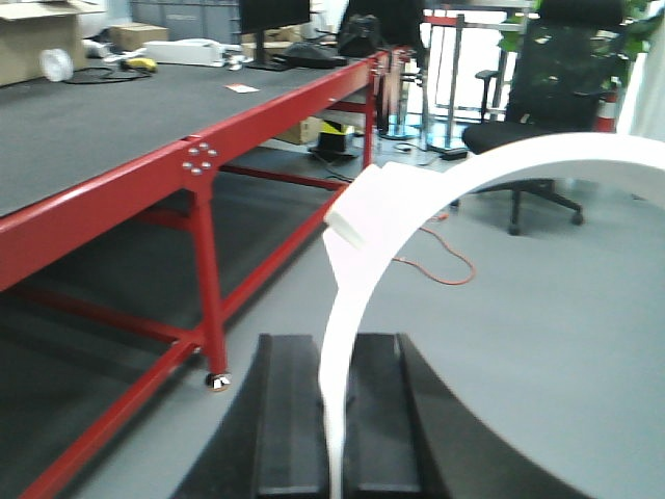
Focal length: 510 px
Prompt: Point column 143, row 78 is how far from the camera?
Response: 1.865 meters

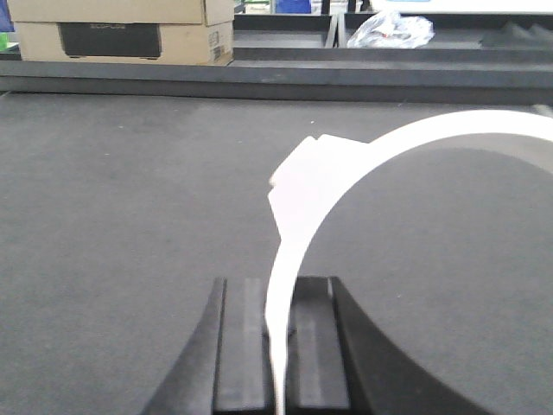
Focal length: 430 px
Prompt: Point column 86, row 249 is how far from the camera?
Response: 0.590 meters

